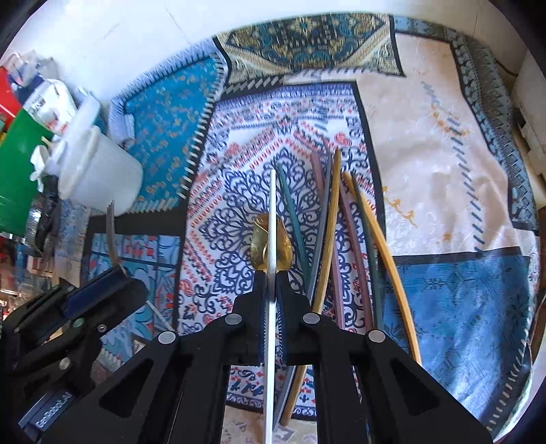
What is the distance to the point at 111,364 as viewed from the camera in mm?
175

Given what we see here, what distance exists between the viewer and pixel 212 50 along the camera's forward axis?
0.214 metres

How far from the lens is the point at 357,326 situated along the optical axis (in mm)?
128

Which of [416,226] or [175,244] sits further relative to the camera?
[175,244]

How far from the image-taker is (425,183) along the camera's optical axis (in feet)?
0.449

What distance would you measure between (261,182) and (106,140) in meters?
0.184

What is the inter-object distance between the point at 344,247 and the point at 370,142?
0.098 metres

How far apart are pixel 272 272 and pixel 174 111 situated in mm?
274

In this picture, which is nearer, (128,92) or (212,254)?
(212,254)

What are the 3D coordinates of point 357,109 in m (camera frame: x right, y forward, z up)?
(0.090, 0.173, 0.116)

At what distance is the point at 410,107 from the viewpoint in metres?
0.157

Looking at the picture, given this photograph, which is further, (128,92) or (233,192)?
(128,92)

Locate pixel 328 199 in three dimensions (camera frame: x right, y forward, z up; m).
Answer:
(0.045, 0.150, 0.019)

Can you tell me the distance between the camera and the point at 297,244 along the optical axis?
6.11 inches

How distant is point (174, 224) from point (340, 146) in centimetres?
17.3

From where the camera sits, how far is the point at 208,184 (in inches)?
7.54

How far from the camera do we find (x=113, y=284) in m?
0.106
